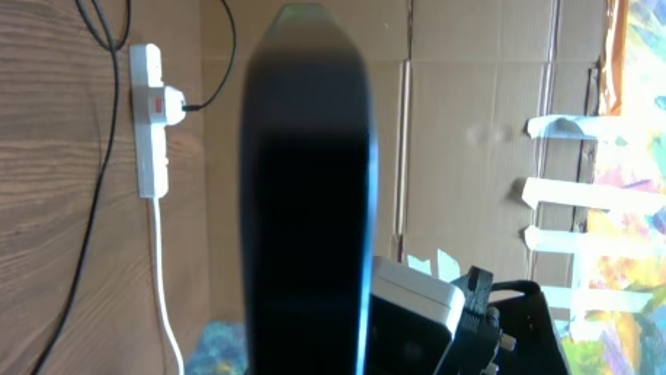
Pixel (x=434, y=240) sits 42.9 inches from the camera.
Comparing pixel (x=29, y=92) with pixel (x=135, y=211), the nearer to the camera is pixel (x=29, y=92).
Pixel (x=515, y=35) lies at roughly 40.8 inches from the camera.
Measured in 3D, the distance from pixel (x=483, y=259) to pixel (x=515, y=35) is 19.4 inches.
Along the camera's viewing axis, pixel (x=483, y=259) is 43.4 inches out.
The distance from the camera to pixel (x=602, y=295) is 44.5 inches.
From the viewpoint of this photo, pixel (x=5, y=140) is 14.1 inches away.
The distance of pixel (x=434, y=240) from pixel (x=602, y=295) is about 17.0 inches.
